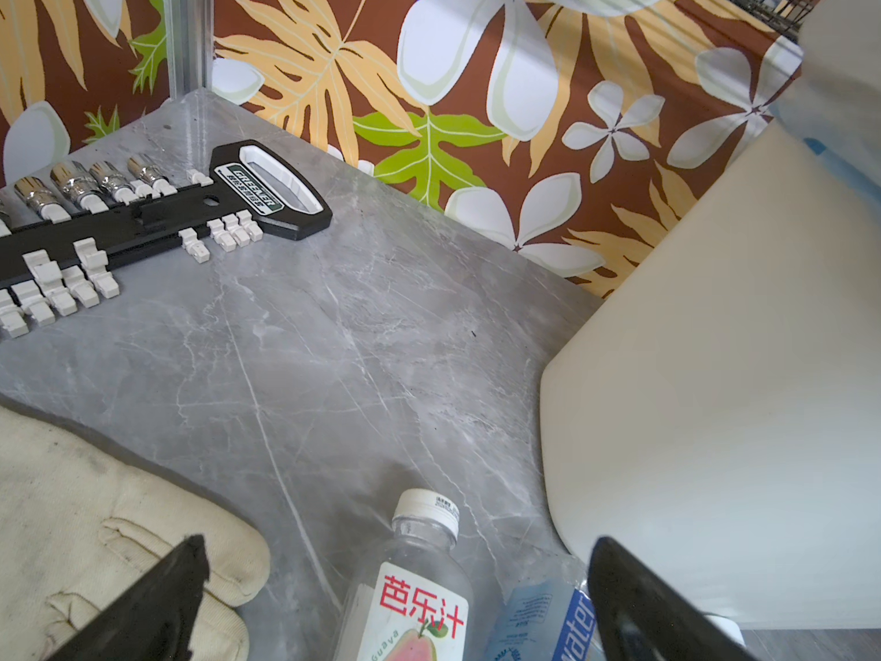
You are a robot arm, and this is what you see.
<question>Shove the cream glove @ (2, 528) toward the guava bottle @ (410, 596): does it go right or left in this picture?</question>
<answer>right</answer>
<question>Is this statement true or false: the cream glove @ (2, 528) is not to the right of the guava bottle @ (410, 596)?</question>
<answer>true</answer>
